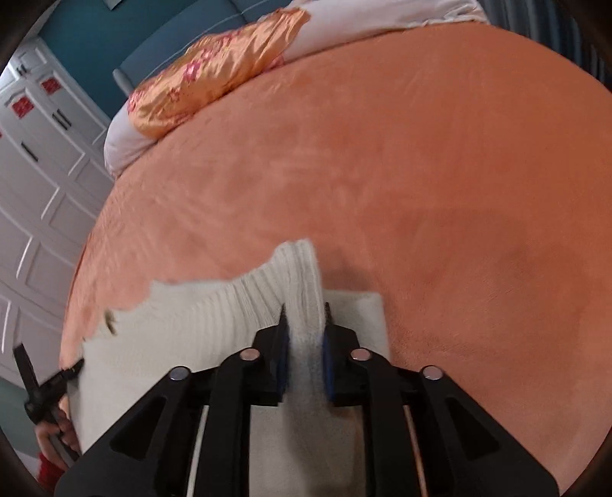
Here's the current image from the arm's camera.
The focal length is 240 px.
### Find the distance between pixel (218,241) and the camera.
Depth: 221 mm.

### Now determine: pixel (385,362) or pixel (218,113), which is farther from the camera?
I think pixel (218,113).

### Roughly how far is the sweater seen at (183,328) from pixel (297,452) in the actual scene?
Straight line: 134 mm.

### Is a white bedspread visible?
No.

